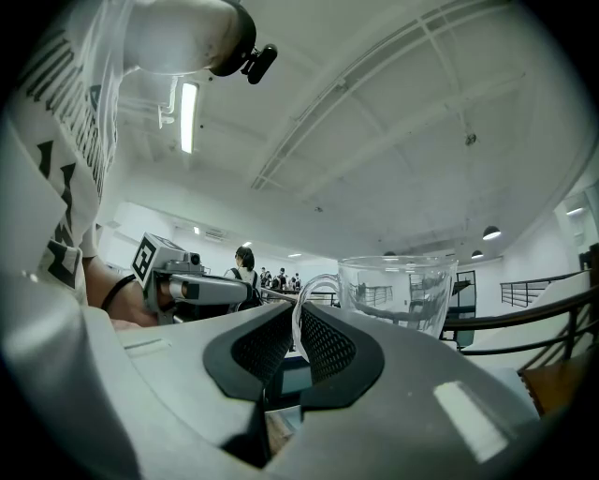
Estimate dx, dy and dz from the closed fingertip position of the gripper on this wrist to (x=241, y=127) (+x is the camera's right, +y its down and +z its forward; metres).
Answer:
(-0.965, -1.776, 1.784)

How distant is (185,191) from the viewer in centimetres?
246.7

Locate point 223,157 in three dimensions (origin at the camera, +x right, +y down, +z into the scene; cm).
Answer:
(-162.3, -159.1, 250.6)

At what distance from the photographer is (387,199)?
3.451 m

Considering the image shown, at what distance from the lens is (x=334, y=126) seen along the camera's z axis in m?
1.879

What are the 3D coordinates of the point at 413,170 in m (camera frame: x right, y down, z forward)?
(2.377, -1.358, 2.410)

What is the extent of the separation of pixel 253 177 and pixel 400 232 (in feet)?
17.396

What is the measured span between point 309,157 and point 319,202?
1.659 meters

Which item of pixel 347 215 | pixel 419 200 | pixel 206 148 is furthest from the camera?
pixel 347 215

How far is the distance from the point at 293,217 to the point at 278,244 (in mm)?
870

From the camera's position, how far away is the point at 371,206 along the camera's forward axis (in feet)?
12.667

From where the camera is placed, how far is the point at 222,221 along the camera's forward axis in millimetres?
2892

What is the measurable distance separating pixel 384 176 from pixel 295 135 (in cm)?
210.3

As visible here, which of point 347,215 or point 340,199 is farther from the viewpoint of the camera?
point 347,215

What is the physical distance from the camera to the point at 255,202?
3.352m

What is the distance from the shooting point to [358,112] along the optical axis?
161.4 cm

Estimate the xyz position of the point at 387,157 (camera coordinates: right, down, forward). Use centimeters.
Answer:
(165.0, -146.8, 230.9)

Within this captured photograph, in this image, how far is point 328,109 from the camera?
153.6 cm

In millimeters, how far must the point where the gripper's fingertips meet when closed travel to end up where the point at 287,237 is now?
3675

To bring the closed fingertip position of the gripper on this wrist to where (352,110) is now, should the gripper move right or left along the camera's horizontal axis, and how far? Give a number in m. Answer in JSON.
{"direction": "right", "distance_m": 0.737}

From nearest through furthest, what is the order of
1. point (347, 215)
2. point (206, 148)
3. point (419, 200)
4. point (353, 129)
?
point (353, 129) < point (206, 148) < point (419, 200) < point (347, 215)

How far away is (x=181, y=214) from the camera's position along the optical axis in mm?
2387

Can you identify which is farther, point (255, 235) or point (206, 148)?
point (255, 235)

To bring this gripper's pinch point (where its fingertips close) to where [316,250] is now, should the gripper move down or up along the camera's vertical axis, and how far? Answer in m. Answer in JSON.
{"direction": "down", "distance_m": 0.454}

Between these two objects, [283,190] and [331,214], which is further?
[331,214]

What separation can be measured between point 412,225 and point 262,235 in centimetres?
499.8

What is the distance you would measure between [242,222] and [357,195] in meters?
2.959
